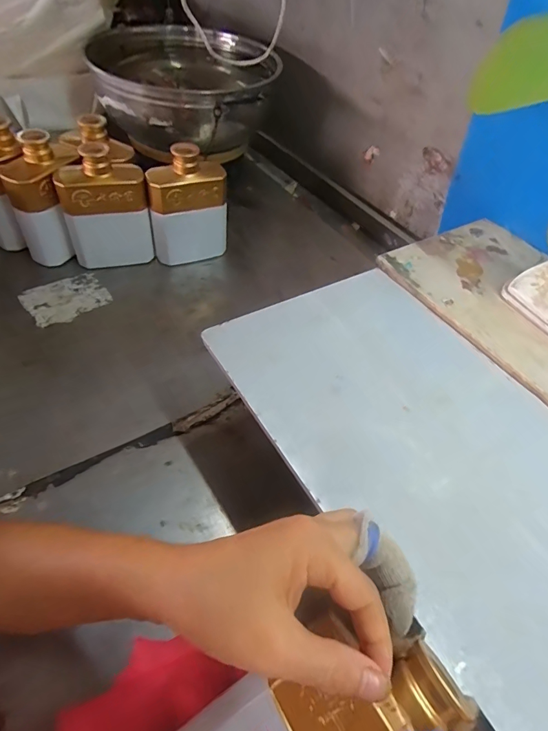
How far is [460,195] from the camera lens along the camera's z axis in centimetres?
58.0

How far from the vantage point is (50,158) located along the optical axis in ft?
1.783

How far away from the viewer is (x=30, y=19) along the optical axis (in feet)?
2.041

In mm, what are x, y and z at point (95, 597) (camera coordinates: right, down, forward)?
(-99, 129, 223)

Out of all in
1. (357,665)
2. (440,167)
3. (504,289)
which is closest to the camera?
(357,665)

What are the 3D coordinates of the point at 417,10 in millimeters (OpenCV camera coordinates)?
(187, -462, 520)

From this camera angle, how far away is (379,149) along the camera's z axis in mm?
680

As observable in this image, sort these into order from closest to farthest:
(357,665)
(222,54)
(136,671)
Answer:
(357,665) < (136,671) < (222,54)

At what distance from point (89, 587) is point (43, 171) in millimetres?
532

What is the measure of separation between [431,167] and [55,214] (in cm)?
55.3

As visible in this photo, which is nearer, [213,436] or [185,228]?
[213,436]

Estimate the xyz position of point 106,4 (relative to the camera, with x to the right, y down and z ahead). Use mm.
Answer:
(-289, -622, 688)

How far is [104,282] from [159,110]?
285 mm

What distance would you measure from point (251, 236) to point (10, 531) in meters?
0.636

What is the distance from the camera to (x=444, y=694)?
0.201 m

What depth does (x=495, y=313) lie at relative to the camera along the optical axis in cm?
43.3

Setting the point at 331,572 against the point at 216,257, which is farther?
the point at 216,257

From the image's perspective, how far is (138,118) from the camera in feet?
2.096

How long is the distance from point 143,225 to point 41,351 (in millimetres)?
230

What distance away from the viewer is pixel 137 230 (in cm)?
59.1

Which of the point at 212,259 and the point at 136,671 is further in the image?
the point at 212,259

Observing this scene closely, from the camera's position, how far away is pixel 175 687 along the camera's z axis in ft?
0.914

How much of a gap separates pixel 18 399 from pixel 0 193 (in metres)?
0.303
